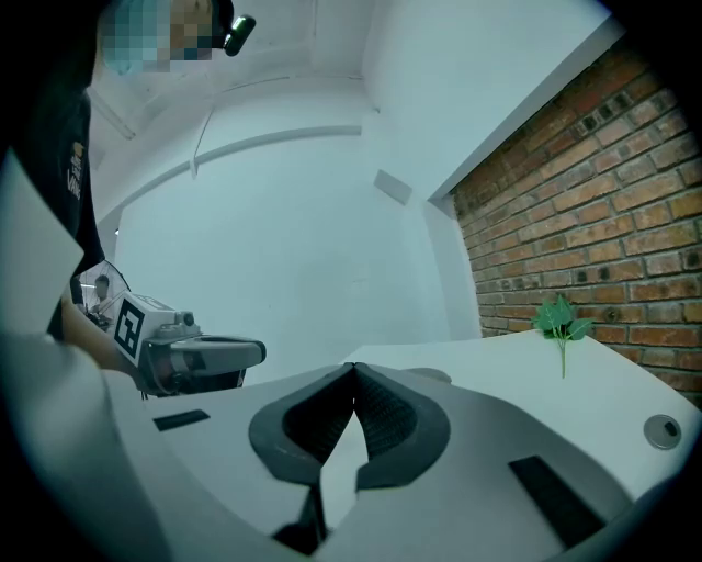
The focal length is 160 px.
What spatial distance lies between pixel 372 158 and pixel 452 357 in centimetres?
117.3

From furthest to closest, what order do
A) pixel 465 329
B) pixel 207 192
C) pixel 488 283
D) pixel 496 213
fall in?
pixel 207 192 > pixel 465 329 > pixel 488 283 > pixel 496 213

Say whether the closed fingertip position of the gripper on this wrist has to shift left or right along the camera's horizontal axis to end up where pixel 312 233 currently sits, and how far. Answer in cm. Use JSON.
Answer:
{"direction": "left", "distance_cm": 21.5}

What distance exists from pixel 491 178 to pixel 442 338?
80.2 centimetres

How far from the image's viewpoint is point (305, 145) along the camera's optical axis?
3.101 ft

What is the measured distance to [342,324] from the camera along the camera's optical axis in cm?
82.3

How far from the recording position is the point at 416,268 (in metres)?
0.902

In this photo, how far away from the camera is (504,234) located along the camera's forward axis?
54.0 cm

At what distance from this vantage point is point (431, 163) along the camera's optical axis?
0.674 m

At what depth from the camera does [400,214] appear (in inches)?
36.90

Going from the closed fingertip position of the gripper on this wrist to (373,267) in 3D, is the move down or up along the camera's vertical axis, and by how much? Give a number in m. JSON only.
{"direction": "up", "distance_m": 0.123}

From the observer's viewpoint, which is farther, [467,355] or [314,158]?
[314,158]

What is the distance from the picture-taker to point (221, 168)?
34.07 inches

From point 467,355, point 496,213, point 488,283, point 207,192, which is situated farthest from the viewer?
point 207,192

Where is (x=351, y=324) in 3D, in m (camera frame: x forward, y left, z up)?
(0.828, 0.007, -0.224)

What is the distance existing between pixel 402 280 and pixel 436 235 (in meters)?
0.299

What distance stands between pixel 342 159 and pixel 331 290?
2.817ft

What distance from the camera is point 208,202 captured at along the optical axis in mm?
827

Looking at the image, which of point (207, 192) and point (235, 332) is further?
point (207, 192)

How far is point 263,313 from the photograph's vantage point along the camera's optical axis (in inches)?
31.07

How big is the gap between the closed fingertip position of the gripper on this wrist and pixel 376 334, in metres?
0.773

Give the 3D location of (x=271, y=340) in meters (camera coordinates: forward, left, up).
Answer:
(0.776, 0.419, -0.311)

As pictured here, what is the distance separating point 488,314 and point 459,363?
482 millimetres

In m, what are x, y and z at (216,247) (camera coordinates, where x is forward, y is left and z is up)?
(0.801, 0.798, 0.193)

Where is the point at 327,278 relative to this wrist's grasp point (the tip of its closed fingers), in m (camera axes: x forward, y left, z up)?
(0.739, 0.124, 0.064)

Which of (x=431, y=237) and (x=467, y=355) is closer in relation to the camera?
(x=467, y=355)

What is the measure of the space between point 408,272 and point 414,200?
1.354 ft
